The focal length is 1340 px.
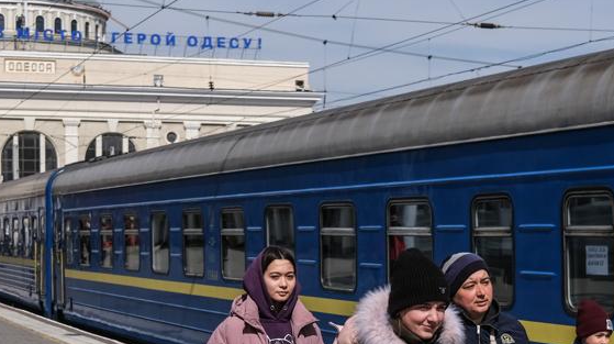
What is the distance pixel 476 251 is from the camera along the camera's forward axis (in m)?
10.4

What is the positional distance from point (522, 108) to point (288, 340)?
13.8ft

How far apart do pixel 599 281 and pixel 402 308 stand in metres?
4.74

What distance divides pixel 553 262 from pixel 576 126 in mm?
985

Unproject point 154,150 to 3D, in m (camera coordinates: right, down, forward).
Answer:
(-2.29, -0.33, 20.39)

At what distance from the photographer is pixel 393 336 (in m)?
4.61

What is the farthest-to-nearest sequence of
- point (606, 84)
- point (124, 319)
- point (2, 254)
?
point (2, 254)
point (124, 319)
point (606, 84)

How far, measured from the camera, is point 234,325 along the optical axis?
6310mm

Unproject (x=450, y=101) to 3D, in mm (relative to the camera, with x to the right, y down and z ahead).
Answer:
(1208, -591, 11240)

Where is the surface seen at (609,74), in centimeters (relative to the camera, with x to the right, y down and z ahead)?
(207, -67, 913)

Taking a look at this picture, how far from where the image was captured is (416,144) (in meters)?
11.5

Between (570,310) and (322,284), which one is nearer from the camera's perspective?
(570,310)

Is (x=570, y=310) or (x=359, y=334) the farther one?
(x=570, y=310)

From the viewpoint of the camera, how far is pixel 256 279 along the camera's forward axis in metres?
6.30

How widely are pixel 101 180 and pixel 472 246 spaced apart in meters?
12.4

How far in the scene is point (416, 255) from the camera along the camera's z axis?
4704 millimetres

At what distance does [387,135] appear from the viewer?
39.9 ft

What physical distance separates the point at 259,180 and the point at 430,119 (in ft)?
13.5

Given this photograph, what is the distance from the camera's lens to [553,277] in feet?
31.0

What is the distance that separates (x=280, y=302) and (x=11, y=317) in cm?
2119

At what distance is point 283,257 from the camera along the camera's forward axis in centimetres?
631

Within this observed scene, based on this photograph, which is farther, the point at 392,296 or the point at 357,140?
the point at 357,140

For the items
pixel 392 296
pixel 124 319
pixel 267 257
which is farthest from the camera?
pixel 124 319
